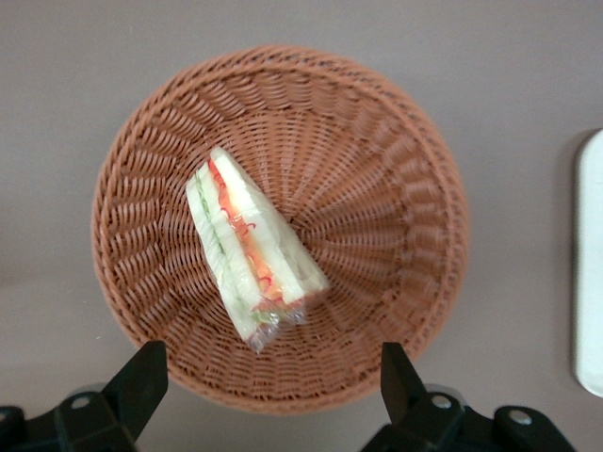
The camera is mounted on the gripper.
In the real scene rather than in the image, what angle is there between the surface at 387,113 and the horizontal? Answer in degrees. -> 67°.
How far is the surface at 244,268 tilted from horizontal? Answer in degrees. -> 45°.
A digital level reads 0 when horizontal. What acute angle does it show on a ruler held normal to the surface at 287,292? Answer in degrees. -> 68°.
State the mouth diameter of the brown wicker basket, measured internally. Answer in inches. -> 10.8in.
